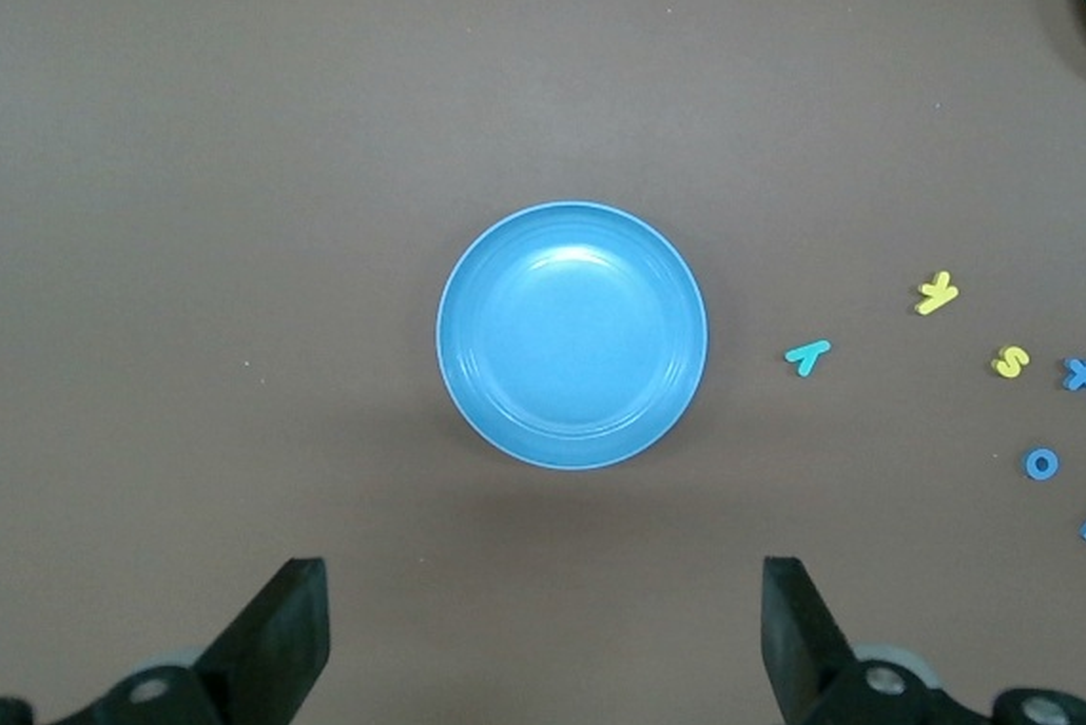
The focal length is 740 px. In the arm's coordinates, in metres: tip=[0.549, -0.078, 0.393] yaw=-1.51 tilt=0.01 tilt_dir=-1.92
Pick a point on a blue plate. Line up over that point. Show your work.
Blue plate: at (573, 313)
Where the gripper would land: (577, 329)
Error right in the picture ≈ -0.002 m
Error up in the picture ≈ 0.012 m
Picture right, in the arm's axes = (cos(yaw), sin(yaw)) = (cos(-1.51), sin(-1.51)) = (0.061, -0.998)
Picture up, in the arm's axes = (-sin(yaw), cos(yaw)) = (0.998, 0.061)
Move = error right · picture right + error up · picture up = -0.002 · (0.061, -0.998) + 0.012 · (0.998, 0.061) = (0.012, 0.003) m
Goal = tip + move = (0.549, -0.078) + (0.012, 0.003) = (0.561, -0.075) m
Distance to move = √(0.012² + 0.003²) = 0.012 m
Lined up before moving (within 0.02 m)? 0.012 < 0.02, so yes
